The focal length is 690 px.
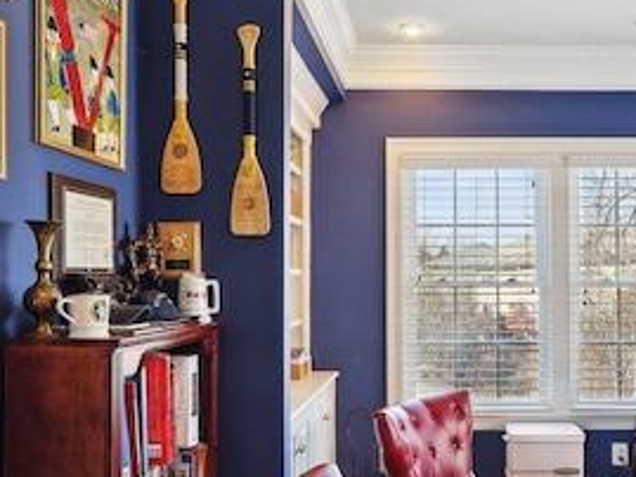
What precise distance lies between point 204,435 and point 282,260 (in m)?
0.68

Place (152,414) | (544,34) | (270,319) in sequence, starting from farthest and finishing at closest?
(544,34) → (270,319) → (152,414)

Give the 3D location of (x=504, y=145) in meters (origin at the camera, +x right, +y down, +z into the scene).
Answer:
(1.17, -0.58, 4.17)

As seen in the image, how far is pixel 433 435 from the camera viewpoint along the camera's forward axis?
3.03 meters

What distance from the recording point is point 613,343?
158 inches

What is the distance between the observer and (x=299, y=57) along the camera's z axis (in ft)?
11.0

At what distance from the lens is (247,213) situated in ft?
8.55

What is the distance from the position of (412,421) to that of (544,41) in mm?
2406

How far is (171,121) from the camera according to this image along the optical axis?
8.99ft

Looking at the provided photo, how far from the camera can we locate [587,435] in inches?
156

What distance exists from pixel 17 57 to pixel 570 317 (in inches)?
128

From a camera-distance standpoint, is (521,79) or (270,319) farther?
(521,79)

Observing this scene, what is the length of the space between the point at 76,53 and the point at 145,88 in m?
0.45

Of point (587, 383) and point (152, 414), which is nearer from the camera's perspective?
point (152, 414)

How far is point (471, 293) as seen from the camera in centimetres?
421

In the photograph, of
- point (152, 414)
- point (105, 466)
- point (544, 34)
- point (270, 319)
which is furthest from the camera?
point (544, 34)

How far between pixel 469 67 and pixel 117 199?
247cm

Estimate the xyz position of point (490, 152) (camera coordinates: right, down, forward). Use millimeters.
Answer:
(1088, -533, 4191)

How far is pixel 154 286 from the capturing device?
2.58 m

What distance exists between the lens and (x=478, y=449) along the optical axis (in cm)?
408

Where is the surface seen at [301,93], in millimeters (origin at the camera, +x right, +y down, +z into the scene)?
(-54, -746, 3704)

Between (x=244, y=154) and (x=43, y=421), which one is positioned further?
(x=244, y=154)

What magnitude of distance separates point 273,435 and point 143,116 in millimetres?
1279
